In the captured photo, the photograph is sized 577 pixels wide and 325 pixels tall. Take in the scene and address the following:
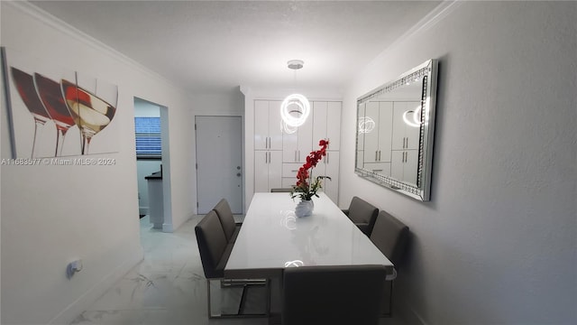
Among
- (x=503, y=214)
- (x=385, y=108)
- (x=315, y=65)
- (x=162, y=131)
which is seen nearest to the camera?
(x=503, y=214)

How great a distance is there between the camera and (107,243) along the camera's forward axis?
7.73 ft

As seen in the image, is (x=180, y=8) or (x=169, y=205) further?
(x=169, y=205)

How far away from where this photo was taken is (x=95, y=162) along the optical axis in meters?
2.17

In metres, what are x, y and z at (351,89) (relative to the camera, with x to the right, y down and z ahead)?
(0.94, -1.09, 3.56)

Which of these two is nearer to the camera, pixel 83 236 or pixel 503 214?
pixel 503 214

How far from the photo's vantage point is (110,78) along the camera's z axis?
2375 millimetres

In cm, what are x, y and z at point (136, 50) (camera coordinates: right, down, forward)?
(-151, -111, 235)

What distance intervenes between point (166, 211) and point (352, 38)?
3.55 m

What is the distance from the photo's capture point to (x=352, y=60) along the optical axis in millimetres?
2656

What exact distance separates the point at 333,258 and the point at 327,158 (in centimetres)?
274

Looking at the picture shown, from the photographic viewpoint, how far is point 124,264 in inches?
103

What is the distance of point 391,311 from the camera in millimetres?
1999

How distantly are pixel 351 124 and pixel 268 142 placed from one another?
140cm

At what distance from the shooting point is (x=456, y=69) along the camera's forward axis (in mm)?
1480

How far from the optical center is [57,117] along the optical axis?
5.84 ft

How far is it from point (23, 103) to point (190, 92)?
9.91 feet

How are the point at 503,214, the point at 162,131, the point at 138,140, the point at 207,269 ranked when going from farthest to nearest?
the point at 138,140 → the point at 162,131 → the point at 207,269 → the point at 503,214

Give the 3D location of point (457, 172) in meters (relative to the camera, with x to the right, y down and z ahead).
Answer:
(1.05, 0.06, 1.47)

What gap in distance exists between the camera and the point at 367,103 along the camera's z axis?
283cm

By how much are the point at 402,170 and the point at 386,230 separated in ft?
1.75

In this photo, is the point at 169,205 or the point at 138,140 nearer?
the point at 169,205

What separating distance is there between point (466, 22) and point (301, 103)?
1.47 meters
